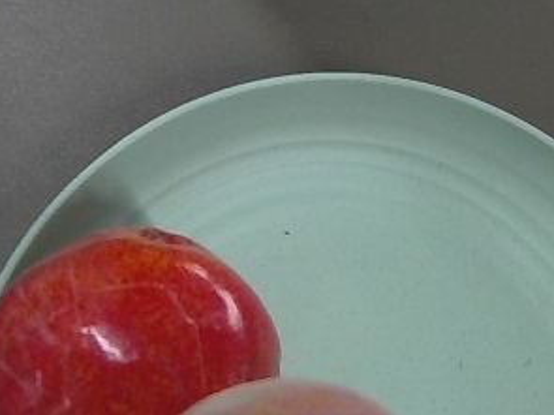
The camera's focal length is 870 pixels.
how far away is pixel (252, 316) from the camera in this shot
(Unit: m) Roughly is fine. 0.22
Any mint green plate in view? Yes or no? Yes.
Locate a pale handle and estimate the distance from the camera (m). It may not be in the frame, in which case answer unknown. unknown
